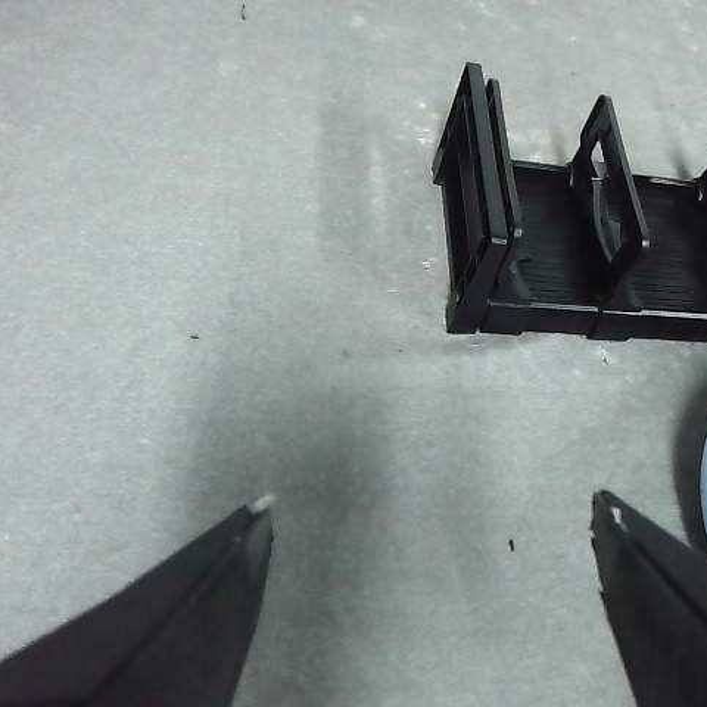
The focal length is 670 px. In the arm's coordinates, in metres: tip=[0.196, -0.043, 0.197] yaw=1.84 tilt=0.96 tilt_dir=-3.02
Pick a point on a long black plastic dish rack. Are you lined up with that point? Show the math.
Long black plastic dish rack: at (594, 249)
Going straight down, the gripper lands at: (343, 670)
Gap right in the image ~ 0.125 m
Gap up in the image ~ 0.222 m
Image right, in the arm's axes = (cos(yaw), sin(yaw)) = (cos(1.84), sin(1.84)) = (-0.266, 0.964)
Image up, in the arm's axes = (-sin(yaw), cos(yaw)) = (-0.964, -0.266)
Move = gap right * image right + gap up * image up = 0.125 * (-0.266, 0.964) + 0.222 * (-0.964, -0.266) = (-0.247, 0.061) m
New position = tip + move = (0.196, -0.043) + (-0.247, 0.061) = (-0.051, 0.018) m
Distance to move = sqrt((-0.247)**2 + 0.061**2) = 0.254 m
Lined up (within 0.02 m)? 0.254 >= 0.02, so no
